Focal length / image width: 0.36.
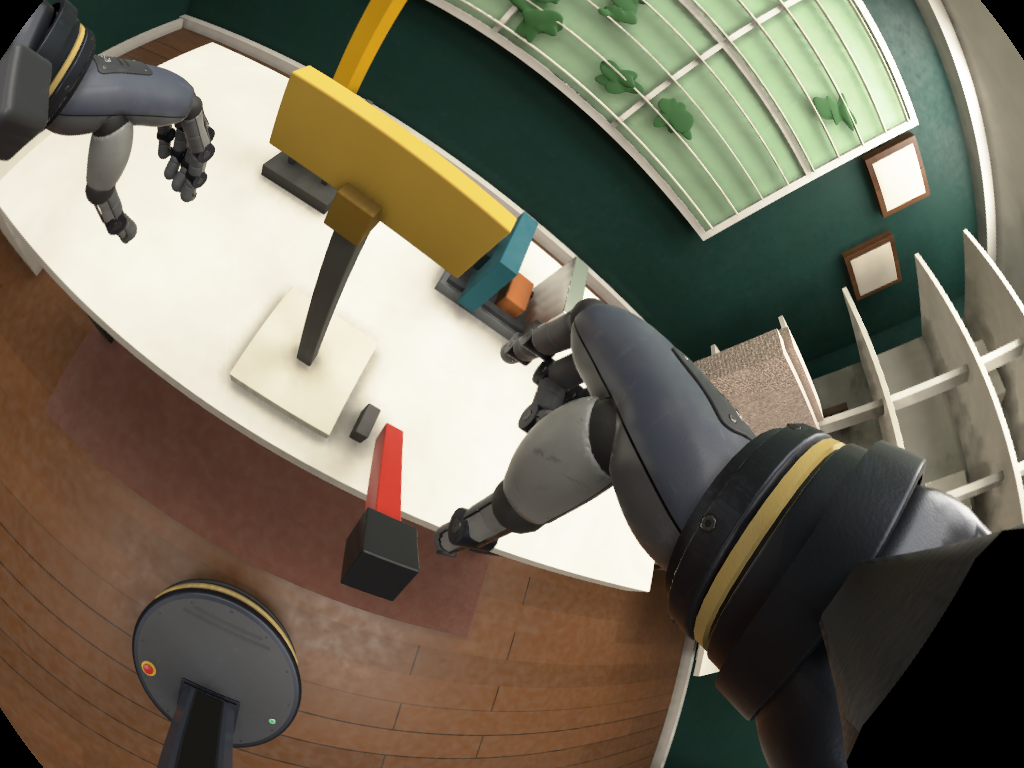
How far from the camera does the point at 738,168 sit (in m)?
1.487

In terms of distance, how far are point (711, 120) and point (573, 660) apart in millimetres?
2887

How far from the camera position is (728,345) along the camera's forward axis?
8.910 ft

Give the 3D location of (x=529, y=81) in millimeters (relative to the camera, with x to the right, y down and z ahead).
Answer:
(96, -1655, 1518)

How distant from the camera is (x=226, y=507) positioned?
90.3cm

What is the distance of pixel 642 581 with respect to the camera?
83.0 centimetres

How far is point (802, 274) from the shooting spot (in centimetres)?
192.8

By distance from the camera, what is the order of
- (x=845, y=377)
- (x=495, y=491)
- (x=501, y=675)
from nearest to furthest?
(x=495, y=491), (x=501, y=675), (x=845, y=377)

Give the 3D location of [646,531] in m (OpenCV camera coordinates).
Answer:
(0.031, 0.034, 0.076)

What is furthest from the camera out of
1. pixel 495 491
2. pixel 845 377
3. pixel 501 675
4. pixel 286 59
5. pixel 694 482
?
pixel 845 377

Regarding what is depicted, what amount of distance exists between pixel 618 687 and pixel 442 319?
90.43 inches

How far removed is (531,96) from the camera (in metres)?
1.594

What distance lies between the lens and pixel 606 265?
247.0 centimetres

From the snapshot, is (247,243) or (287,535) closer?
(247,243)

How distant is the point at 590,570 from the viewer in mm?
738

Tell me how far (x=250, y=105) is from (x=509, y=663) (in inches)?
86.01

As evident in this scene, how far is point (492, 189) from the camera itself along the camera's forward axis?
6.977 ft

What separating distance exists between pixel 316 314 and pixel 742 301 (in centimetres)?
281.1

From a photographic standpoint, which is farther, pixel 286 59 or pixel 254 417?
pixel 286 59

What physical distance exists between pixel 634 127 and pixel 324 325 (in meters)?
1.911

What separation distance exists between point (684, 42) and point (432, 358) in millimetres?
1869

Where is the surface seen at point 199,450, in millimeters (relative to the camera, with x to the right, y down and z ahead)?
(-1049, 223, 896)

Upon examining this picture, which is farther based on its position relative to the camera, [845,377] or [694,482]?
[845,377]
